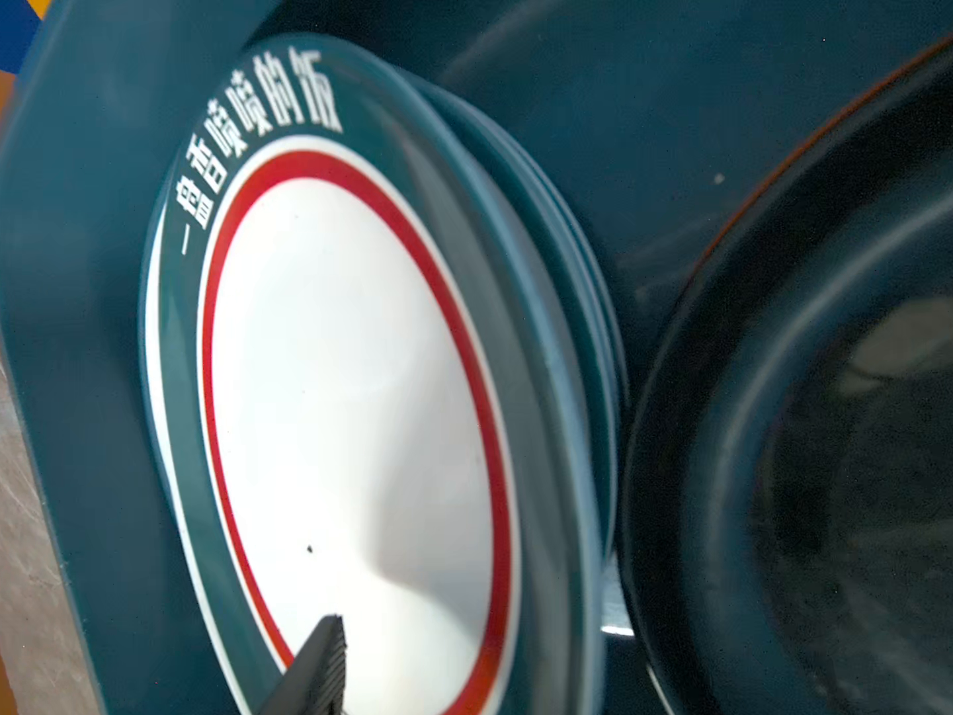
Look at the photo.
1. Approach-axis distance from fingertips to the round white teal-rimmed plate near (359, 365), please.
Roughly 4.5cm.
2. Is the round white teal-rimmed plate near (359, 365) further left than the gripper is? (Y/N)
Y.
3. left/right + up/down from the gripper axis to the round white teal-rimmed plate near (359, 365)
1.7cm to the left, 3.9cm up.
